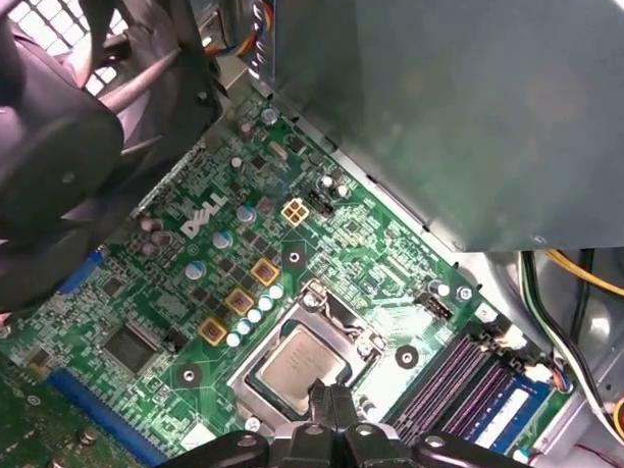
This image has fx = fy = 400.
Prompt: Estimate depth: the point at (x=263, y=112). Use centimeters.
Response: 20.1 cm

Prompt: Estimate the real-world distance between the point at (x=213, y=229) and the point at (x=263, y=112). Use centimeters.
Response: 6.3 cm

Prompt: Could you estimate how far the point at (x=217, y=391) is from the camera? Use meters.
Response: 0.191 m

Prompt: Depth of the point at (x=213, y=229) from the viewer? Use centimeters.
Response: 19.6 cm

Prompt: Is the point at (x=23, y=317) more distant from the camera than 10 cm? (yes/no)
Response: yes

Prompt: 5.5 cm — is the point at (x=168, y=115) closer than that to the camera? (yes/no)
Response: no

